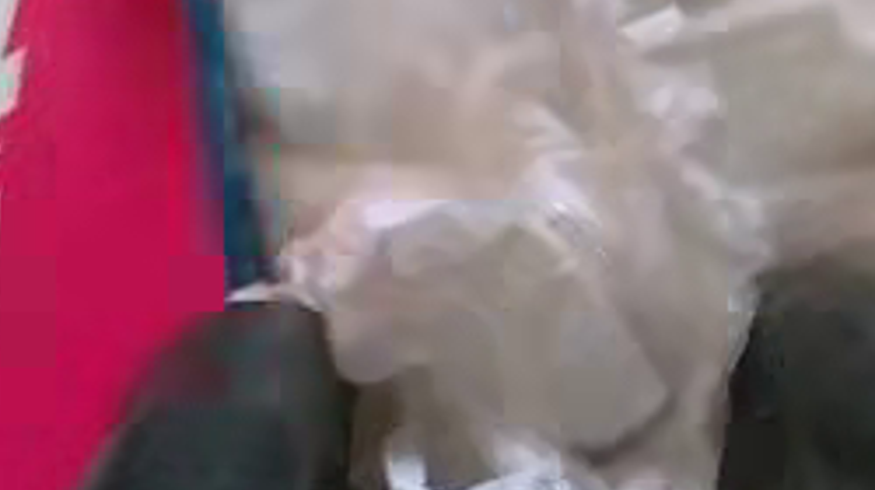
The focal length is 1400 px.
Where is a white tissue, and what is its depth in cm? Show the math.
Location: (523, 246)
Opposite edges: (284, 218), (687, 67)
Size in the image = √((687 − 284)² + (218 − 67)²) = 430 px
Real size ≈ 3.4 cm
Depth = focal length × real size / size in the image = 1400 × 3.4 / 430 = 11.1 cm
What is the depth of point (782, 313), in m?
0.103
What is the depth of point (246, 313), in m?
0.100
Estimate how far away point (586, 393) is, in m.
0.102
